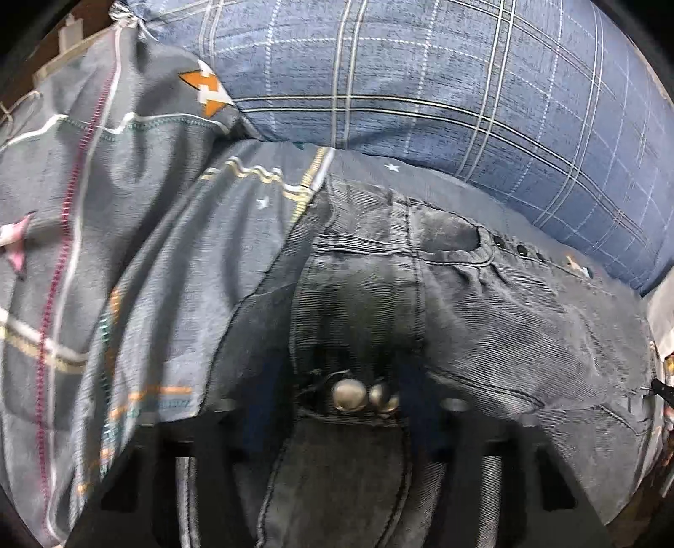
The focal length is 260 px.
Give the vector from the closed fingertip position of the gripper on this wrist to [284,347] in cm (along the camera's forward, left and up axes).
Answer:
(0.2, 2.6, 0.4)

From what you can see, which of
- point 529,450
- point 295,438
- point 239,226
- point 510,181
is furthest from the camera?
point 510,181

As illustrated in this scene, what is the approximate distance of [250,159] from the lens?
0.697ft

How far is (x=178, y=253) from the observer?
5.45 inches

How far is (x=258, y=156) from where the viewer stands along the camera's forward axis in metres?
0.22

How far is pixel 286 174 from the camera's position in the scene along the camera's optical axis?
0.689 ft

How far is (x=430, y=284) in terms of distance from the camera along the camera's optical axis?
16.5 centimetres

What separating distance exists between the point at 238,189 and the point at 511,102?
1.078 ft

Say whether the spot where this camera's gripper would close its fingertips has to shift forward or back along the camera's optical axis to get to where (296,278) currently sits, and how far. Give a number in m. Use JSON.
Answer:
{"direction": "forward", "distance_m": 0.026}

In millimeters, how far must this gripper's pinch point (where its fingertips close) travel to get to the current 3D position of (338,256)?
69

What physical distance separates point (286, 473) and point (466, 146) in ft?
1.21

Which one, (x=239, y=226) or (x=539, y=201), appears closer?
(x=239, y=226)

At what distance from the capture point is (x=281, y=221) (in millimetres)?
181

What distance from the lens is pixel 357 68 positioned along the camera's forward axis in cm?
21.1

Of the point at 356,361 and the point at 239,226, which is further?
the point at 239,226

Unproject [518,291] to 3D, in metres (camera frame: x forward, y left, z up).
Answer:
(0.173, -0.149, -0.002)

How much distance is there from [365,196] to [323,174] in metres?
0.04

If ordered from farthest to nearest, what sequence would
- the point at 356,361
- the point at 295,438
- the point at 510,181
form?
the point at 510,181, the point at 356,361, the point at 295,438

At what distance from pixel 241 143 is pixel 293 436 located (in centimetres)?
26.2

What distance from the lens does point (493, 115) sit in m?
0.22

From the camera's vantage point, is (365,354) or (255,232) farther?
(255,232)

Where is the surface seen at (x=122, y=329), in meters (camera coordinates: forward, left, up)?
(0.112, 0.123, -0.023)

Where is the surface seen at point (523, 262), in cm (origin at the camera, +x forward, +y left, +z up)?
(19.8, -17.9, 2.6)

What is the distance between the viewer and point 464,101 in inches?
8.55

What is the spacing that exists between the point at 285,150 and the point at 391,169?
0.361ft

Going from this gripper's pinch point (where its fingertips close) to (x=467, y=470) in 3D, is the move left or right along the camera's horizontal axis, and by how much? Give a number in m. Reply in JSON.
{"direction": "right", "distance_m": 0.033}

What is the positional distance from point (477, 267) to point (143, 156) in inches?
10.91
